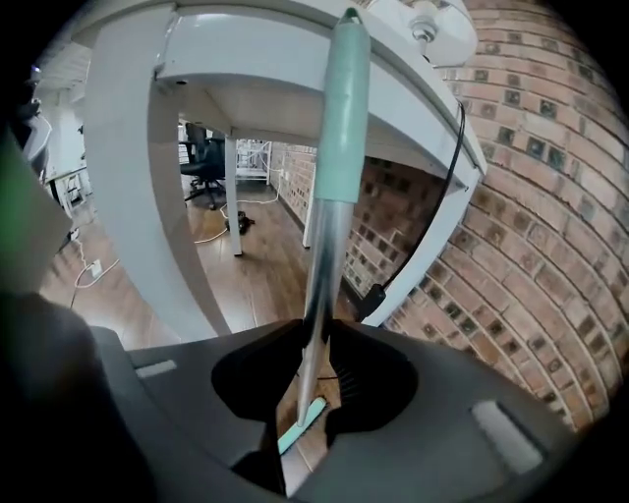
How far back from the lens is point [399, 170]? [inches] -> 18.0 inches
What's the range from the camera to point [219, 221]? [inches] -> 48.6 inches
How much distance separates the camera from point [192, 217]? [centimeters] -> 120.1 centimeters
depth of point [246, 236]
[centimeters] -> 112.5 centimeters
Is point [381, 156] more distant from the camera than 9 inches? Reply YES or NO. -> YES
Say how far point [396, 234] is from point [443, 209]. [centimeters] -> 23.5 centimeters
